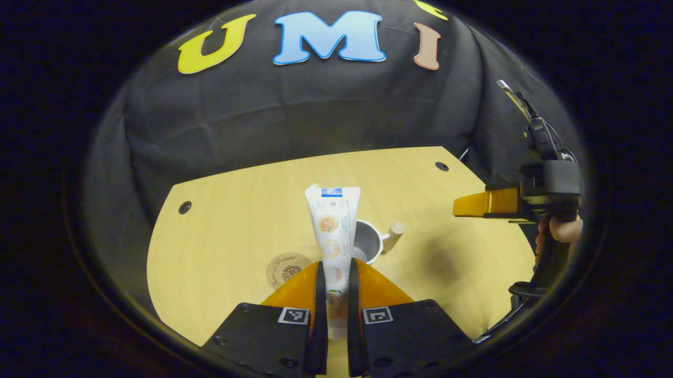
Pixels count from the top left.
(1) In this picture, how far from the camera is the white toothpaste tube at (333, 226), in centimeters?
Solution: around 10.6 centimeters
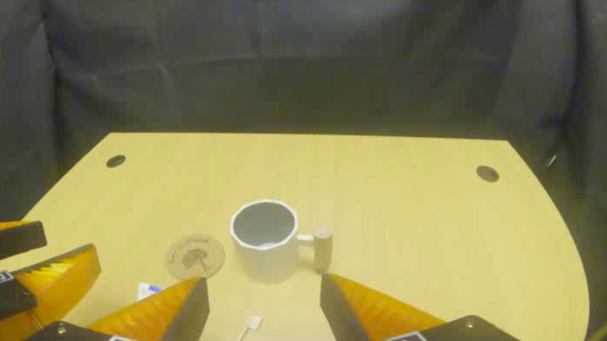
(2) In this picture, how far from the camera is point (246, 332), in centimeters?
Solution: around 26.1 centimeters
